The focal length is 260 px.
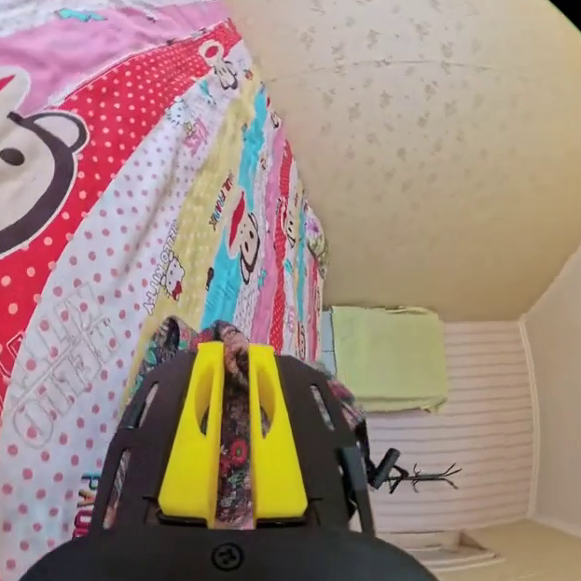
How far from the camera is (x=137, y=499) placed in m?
0.04

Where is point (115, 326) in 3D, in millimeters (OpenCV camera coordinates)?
(-151, 26, 195)

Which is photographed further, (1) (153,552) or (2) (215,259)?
(2) (215,259)

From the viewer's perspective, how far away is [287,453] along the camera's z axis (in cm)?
6.7

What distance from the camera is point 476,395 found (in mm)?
2071

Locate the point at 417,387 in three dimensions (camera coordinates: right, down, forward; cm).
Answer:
(110.1, 74.8, 202.2)

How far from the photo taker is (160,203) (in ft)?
0.91

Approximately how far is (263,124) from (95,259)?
2.902ft

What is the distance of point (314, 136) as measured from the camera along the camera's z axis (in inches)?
46.08

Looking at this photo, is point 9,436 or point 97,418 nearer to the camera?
point 9,436

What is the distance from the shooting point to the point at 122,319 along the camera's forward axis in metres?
0.20

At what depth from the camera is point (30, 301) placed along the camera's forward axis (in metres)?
0.12

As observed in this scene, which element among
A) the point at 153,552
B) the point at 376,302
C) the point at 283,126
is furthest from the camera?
the point at 376,302

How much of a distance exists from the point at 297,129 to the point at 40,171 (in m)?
1.21

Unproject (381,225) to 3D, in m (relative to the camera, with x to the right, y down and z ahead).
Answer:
(0.562, -0.412, 1.604)

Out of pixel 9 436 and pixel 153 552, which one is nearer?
pixel 153 552

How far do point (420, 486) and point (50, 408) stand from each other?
8.760ft

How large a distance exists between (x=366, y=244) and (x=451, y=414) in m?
1.72

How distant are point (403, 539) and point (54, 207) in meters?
2.86

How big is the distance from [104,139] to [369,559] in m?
0.34

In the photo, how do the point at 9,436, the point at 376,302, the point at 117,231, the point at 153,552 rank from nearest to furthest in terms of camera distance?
the point at 153,552, the point at 9,436, the point at 117,231, the point at 376,302

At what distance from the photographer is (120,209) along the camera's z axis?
22.0 centimetres

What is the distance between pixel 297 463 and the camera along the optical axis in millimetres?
64
